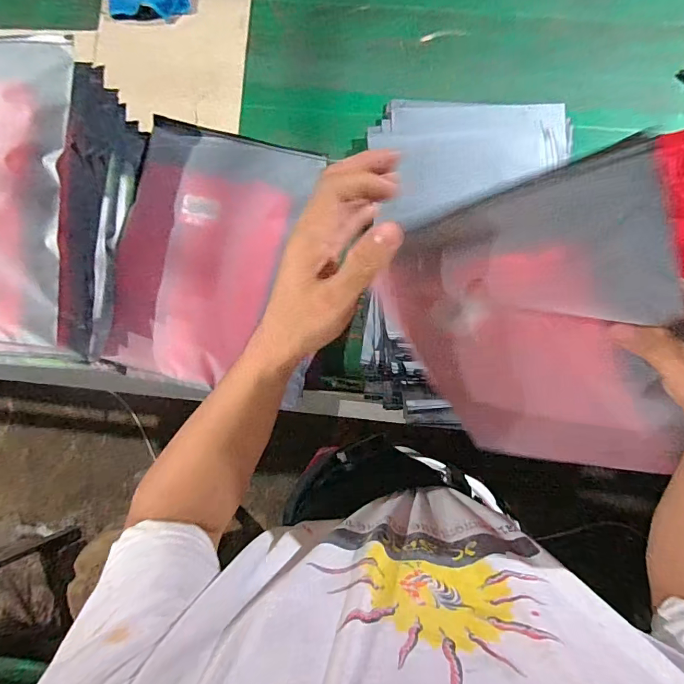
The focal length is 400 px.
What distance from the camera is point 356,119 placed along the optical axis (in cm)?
66.5

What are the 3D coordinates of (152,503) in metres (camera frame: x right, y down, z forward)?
(-0.165, 0.143, 0.354)

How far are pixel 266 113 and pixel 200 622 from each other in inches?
27.13

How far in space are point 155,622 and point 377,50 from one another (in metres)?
0.793

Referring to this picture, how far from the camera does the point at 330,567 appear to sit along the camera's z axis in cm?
32.1

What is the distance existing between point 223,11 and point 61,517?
5.449ft

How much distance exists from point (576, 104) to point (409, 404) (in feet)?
1.758

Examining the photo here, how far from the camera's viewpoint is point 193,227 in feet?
1.838

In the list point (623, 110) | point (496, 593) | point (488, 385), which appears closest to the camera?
point (496, 593)

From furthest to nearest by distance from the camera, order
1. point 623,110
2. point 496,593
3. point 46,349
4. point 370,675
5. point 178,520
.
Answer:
point 623,110 → point 46,349 → point 178,520 → point 496,593 → point 370,675

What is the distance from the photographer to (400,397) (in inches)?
21.02

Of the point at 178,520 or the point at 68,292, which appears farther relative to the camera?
the point at 68,292

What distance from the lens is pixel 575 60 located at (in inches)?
25.37

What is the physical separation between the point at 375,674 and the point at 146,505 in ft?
0.780

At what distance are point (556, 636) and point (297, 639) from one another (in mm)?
174

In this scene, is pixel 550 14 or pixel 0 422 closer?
pixel 550 14

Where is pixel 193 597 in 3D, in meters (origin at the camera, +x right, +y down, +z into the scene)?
(-0.102, 0.178, 0.276)

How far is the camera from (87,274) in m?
0.528

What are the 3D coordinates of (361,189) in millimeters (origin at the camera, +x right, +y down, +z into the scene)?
(14, -97, 267)

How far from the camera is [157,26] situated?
71.3 cm

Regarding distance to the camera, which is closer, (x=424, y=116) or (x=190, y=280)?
(x=190, y=280)

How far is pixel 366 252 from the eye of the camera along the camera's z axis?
246 mm

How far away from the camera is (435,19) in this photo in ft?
2.191
